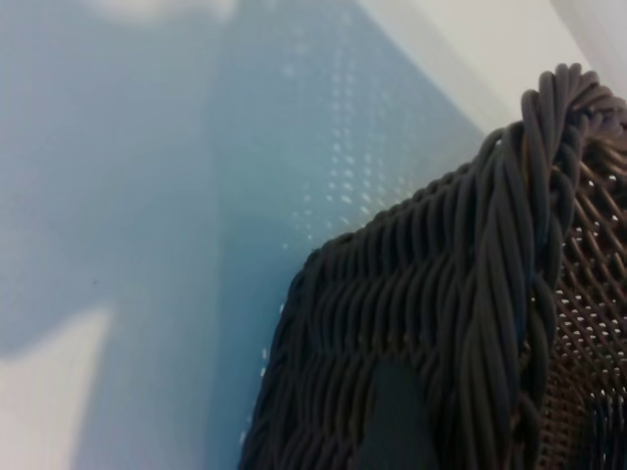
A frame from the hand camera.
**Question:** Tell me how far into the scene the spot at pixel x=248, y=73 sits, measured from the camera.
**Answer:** 19.2cm, roughly.

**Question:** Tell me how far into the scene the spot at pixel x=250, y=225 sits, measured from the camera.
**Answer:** 19.4cm, roughly.

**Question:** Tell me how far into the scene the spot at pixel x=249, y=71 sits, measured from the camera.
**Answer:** 19.3cm, roughly.

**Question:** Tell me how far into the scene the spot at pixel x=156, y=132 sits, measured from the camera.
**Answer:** 17.1cm, roughly.

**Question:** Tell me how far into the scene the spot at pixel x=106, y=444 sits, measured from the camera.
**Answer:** 16.3cm, roughly.

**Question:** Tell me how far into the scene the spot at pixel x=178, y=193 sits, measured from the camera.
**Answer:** 17.7cm, roughly.

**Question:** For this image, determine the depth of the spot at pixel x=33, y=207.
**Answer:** Roughly 15.1cm from the viewpoint.

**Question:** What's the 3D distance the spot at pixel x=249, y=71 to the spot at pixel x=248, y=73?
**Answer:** Straight line: 0.1cm.

